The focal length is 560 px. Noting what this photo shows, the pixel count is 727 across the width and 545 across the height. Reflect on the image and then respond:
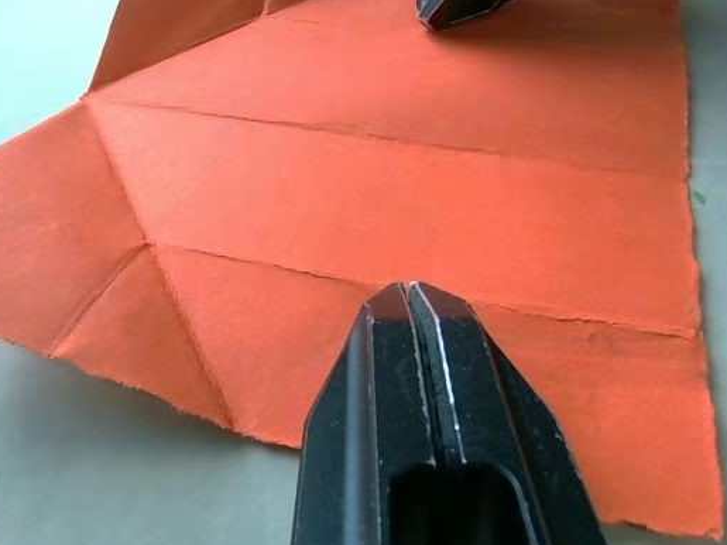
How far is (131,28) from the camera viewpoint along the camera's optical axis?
0.473 ft

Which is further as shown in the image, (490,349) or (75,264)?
(75,264)

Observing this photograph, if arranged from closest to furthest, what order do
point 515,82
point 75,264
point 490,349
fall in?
1. point 490,349
2. point 75,264
3. point 515,82

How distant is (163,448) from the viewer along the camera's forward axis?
0.090 meters

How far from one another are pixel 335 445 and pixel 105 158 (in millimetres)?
95

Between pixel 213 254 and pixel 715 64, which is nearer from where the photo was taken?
pixel 213 254

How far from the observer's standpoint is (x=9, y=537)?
0.277 feet

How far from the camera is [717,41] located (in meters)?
0.140

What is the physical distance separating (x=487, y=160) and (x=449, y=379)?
69mm

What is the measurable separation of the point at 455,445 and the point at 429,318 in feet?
0.068

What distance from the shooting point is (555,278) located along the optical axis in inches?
4.06

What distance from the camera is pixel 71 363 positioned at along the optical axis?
94 mm

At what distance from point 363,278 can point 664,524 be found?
0.061 meters

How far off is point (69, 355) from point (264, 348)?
0.103ft

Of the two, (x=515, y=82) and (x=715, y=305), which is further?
(x=515, y=82)

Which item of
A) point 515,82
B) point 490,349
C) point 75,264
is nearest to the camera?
point 490,349

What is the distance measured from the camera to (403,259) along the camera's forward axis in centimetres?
10.8

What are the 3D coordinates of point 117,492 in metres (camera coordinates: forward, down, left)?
(0.087, 0.034, 0.038)

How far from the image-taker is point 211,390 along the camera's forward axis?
92 millimetres

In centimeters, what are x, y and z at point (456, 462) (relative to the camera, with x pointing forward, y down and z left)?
(5.8, 2.0, -1.0)

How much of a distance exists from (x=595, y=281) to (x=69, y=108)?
128 mm

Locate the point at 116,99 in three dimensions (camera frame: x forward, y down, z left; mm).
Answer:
(138, -43, 62)

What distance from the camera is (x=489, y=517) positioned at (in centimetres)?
5.9
